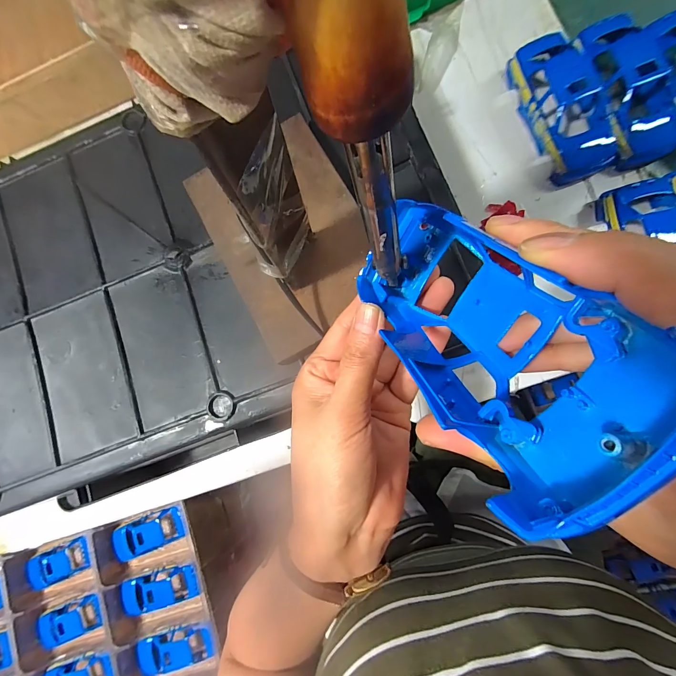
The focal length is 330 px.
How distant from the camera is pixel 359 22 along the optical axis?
53 mm

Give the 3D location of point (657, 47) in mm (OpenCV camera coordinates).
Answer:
(273, -248, 285)

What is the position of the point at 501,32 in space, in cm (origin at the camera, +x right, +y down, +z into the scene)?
(16.5, -30.9, 33.7)

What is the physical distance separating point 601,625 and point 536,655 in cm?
4.3

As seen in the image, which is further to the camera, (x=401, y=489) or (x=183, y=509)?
(x=183, y=509)

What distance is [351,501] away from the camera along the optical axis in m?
0.148

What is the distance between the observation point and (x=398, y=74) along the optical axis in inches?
2.49

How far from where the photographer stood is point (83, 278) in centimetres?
26.6

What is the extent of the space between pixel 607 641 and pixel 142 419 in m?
0.312

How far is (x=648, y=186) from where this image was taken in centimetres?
27.8

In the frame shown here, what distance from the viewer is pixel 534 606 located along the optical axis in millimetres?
201

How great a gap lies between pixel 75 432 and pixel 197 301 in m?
0.134

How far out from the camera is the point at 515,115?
1.069 feet

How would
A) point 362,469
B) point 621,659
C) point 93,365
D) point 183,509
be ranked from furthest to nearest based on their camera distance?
point 183,509 → point 93,365 → point 621,659 → point 362,469

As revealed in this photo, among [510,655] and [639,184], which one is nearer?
[510,655]

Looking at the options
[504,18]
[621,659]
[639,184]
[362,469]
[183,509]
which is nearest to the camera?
[362,469]

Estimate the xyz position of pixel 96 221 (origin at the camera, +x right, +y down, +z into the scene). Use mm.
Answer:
(-196, -94, 271)

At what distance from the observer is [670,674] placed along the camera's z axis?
0.165 metres

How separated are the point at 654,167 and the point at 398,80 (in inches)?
15.15

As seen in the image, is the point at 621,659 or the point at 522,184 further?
the point at 522,184

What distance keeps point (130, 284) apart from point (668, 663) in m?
0.401

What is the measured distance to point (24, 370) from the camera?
0.849 feet
